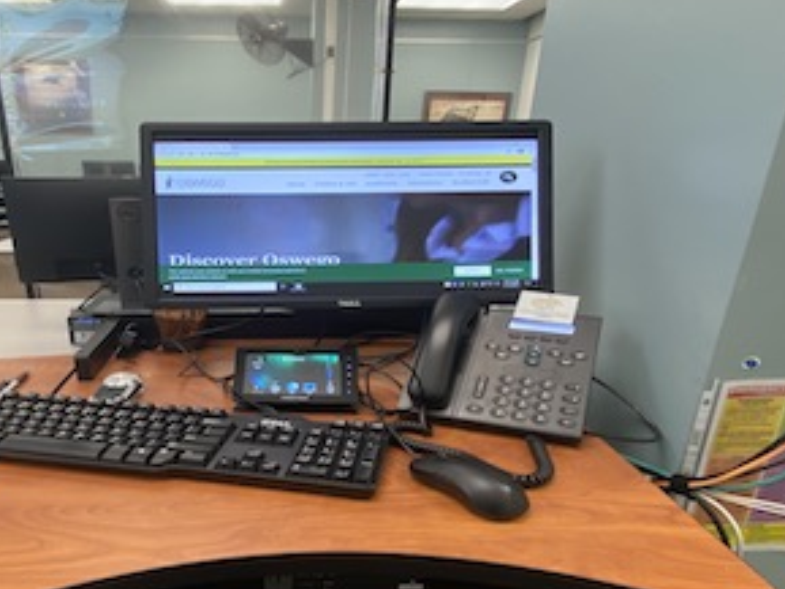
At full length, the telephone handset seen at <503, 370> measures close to 193 millimetres.
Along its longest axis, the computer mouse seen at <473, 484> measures 109 millimetres.
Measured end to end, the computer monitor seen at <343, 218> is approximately 498 millimetres.
